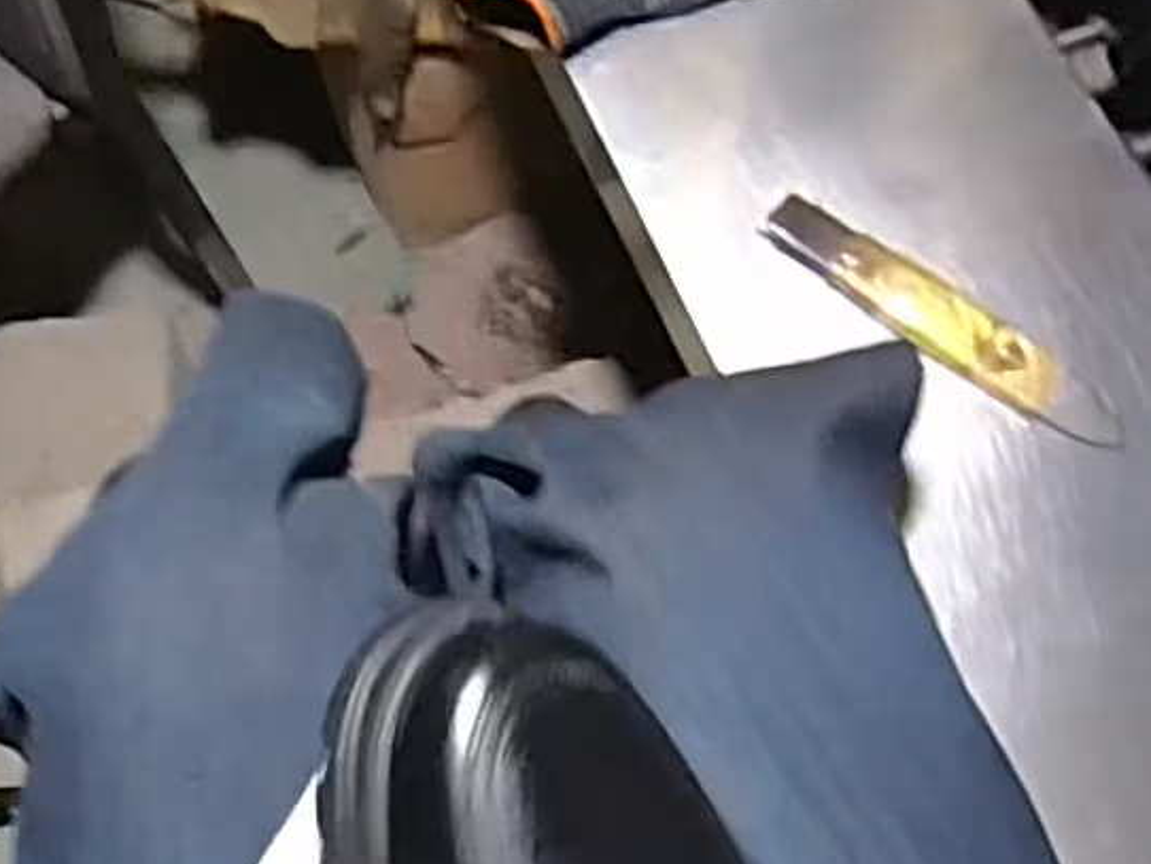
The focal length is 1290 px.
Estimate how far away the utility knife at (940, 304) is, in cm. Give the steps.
Edges: (770, 211), (1120, 444)
Physical span across the view ≈ 17.5 cm
Apparent span = √((1120 - 770)² + (444 - 211)²) = 420 px
Distance = focal length · physical span / apparent span = 1290 · 17.5 / 420 = 53.8 cm
